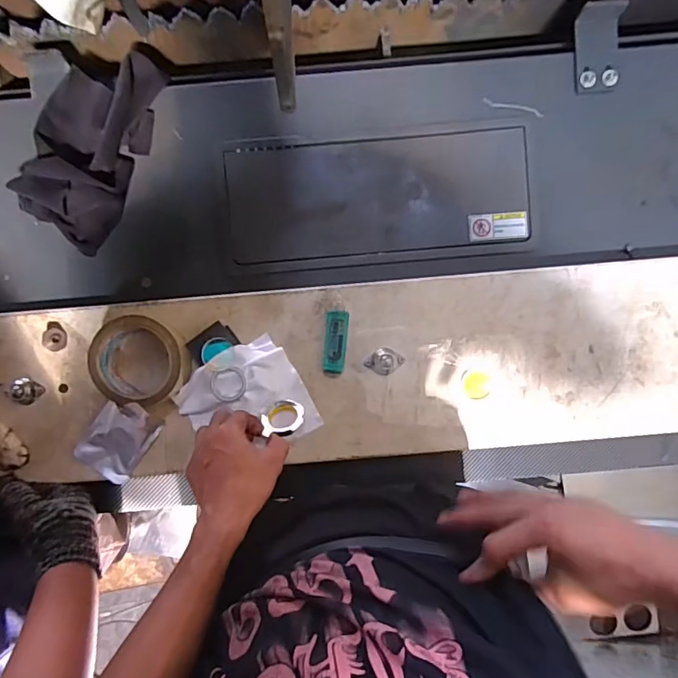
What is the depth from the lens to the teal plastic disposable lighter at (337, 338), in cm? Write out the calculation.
Edge pixels: (338, 309), (333, 376)
Actual span parallel to the image plane ≈ 7.9 cm
Span in pixels = √((338 - 333)² + (376 - 309)²) = 67 px
Focal length ≈ 500 px
Distance from the camera = focal length · actual span / span in pixels = 500 · 7.9 / 67 = 59.0 cm
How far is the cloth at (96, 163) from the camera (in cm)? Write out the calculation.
Edge pixels: (147, 46), (61, 234)
Actual span parallel to the image plane ≈ 23.9 cm
Span in pixels = √((147 - 61)² + (234 - 46)²) = 207 px
Distance from the camera = focal length · actual span / span in pixels = 500 · 23.9 / 207 = 57.7 cm
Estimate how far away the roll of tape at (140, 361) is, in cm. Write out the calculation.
Edge pixels: (87, 361), (181, 361)
Actual span parallel to the image plane ≈ 10.7 cm
Span in pixels = 181 - 87 = 94 px
Distance from the camera = focal length · actual span / span in pixels = 500 · 10.7 / 94 = 56.9 cm
